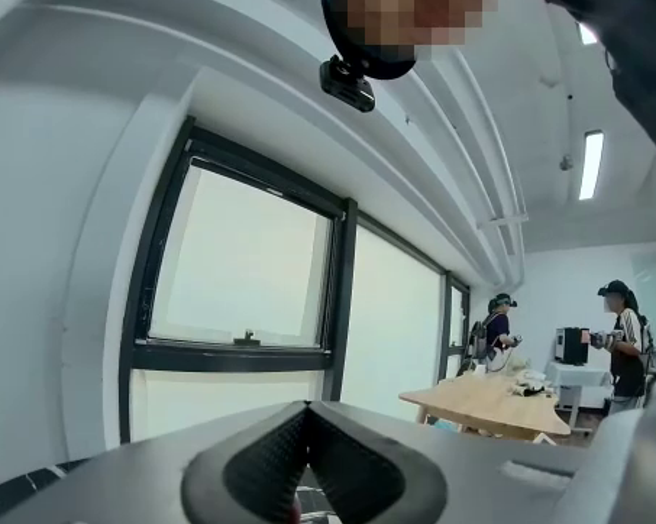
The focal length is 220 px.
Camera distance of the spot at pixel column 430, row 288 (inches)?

81.0 in

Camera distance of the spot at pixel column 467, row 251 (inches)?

82.3 in

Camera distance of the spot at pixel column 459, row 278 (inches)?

101.3 in

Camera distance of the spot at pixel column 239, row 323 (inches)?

32.6 in

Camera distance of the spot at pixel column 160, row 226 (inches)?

24.0 in

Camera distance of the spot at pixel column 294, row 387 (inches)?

36.5 in

